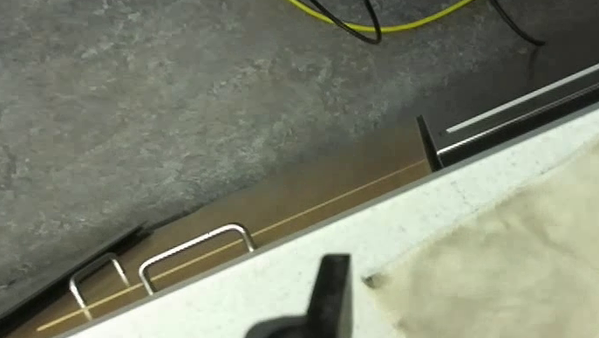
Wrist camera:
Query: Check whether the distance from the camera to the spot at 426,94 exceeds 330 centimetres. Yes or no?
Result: no
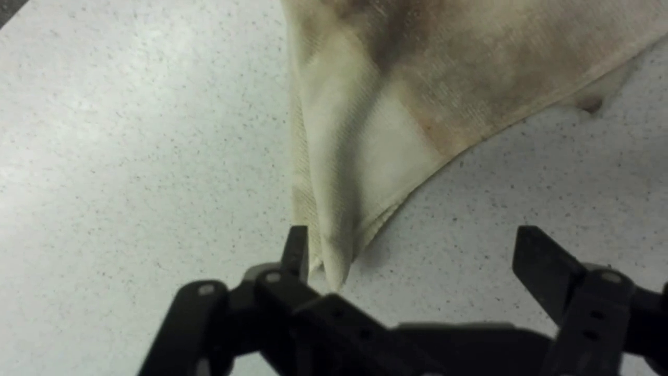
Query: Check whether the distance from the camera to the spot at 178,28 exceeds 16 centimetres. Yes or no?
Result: yes
